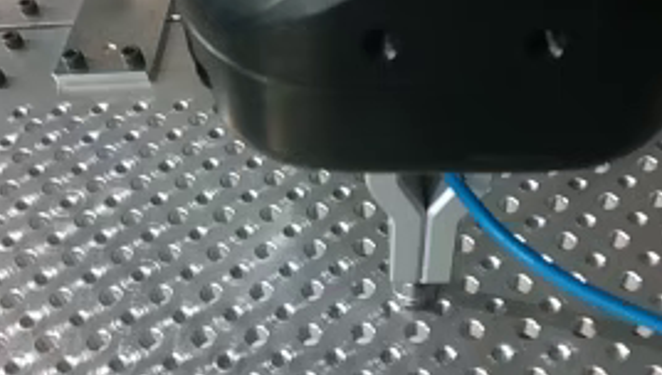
Prompt: what is distance between the surface at x=547, y=297 and the surface at x=443, y=361
Response: 0.047m.

Prompt: what is distance between the surface at x=137, y=252 and the surface at x=77, y=60
Response: 0.127m.

Prompt: what is distance between the surface at x=297, y=247 and the surface at x=11, y=166
Response: 0.147m.

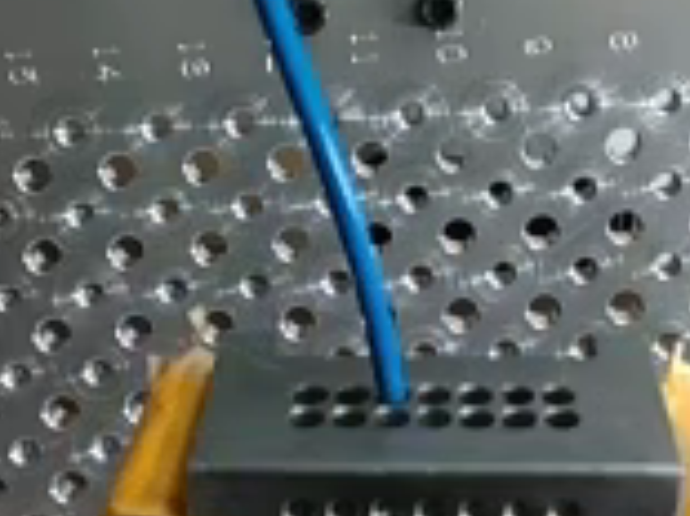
Prompt: what is distance between the surface at x=104, y=215 and the surface at x=434, y=149
Response: 0.080m.

Prompt: what is distance between the surface at x=514, y=224 and the surface at x=202, y=206
Response: 0.075m.

Prompt: what is distance between the surface at x=487, y=82 and the surface at x=429, y=242
Response: 0.041m.

